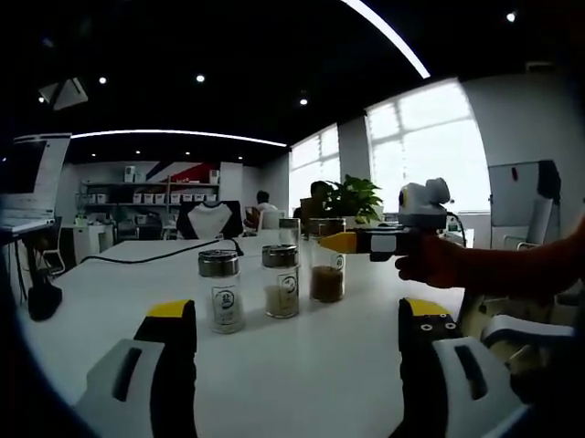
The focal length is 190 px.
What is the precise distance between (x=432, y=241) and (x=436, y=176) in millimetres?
2317

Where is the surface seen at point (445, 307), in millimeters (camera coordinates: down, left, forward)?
(123, -202, 185)

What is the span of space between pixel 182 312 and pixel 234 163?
567.5 centimetres

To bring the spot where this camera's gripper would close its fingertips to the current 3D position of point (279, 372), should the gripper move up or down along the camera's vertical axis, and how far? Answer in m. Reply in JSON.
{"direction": "down", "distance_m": 0.074}

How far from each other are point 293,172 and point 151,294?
438.7cm

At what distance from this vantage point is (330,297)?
25.8cm

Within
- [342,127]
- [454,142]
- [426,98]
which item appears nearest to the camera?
[454,142]

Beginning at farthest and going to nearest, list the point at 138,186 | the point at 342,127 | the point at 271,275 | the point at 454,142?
the point at 138,186 > the point at 342,127 > the point at 454,142 > the point at 271,275

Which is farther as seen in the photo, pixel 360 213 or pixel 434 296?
pixel 360 213

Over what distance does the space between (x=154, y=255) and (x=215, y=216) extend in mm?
731

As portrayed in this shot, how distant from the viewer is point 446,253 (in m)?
0.188

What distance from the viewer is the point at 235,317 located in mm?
175

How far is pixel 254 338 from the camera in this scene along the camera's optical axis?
0.166 meters

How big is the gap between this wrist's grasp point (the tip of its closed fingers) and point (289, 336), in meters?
0.090

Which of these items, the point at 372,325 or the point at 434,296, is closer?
the point at 372,325

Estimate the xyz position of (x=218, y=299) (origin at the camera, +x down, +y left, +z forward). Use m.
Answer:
(0.082, 0.081, 0.167)

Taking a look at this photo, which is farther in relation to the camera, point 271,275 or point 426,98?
point 426,98

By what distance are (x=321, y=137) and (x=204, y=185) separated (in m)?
3.225

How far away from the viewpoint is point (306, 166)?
13.282 feet

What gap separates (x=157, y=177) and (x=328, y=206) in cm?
512.8

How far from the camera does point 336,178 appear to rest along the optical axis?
331.6 cm

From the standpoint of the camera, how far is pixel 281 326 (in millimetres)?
196

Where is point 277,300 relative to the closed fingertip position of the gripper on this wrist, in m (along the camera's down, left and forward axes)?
(0.048, 0.023, 0.089)

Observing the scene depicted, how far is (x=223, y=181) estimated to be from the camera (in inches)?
195.56

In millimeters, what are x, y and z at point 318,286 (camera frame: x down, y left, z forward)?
(97, -28, 262)

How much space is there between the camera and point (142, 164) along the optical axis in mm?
3859

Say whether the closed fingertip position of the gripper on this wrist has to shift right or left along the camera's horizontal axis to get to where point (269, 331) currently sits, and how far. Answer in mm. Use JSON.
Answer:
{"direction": "left", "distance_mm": 30}
